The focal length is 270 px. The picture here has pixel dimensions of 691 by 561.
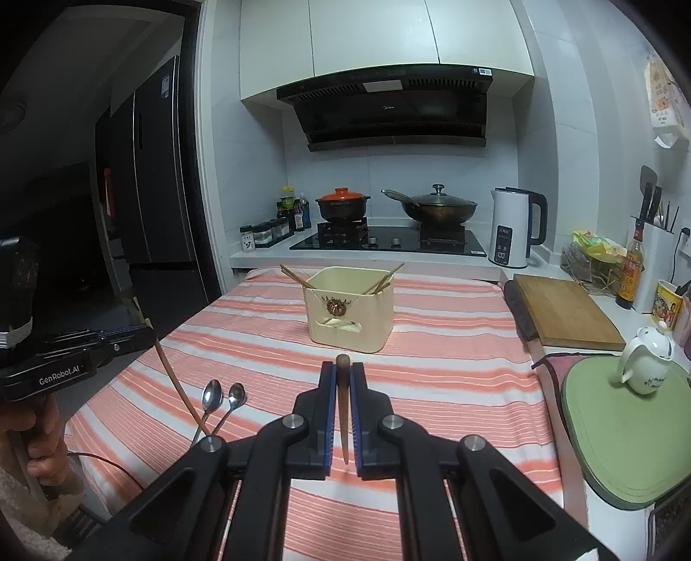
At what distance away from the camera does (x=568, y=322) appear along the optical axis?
0.373m

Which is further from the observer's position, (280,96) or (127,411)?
(280,96)

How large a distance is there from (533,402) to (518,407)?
0.098ft

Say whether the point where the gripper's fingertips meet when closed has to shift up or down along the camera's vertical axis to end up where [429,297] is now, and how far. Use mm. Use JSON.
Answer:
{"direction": "up", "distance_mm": 39}

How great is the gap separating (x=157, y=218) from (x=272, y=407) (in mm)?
1189

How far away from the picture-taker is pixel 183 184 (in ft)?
2.894

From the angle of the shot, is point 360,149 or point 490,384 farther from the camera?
point 360,149

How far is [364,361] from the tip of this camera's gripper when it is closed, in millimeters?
368

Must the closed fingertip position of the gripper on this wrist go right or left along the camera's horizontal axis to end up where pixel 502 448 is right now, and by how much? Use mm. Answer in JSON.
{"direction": "right", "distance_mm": 218}

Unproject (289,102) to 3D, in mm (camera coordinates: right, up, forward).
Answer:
(-234, 892, 954)

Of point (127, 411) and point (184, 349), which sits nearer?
point (127, 411)

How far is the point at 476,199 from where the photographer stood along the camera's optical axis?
3.739ft

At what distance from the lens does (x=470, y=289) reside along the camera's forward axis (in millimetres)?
708

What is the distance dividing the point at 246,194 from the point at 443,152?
97.2 centimetres

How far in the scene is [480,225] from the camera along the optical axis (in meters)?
1.186

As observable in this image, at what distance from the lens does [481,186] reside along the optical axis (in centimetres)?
110.0

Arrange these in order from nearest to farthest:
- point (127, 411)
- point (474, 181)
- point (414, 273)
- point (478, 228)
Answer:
point (127, 411), point (414, 273), point (474, 181), point (478, 228)

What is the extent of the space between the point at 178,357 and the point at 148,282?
1.128 meters

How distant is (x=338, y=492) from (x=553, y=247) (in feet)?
3.145

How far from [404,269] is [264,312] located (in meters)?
0.446

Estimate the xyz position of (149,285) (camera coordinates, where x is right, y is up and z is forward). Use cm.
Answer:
(-115.4, 7.4, 129.9)

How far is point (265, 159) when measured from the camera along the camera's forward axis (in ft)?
3.892

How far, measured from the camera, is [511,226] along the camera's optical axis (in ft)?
2.131

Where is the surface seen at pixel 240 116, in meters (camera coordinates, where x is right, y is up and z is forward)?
(-0.459, 0.834, 0.945)

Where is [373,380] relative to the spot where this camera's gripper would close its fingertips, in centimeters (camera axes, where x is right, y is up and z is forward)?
(5.4, -10.3, 30.4)

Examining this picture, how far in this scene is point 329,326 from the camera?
0.517m

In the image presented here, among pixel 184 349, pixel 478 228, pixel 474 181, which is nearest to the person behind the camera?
pixel 184 349
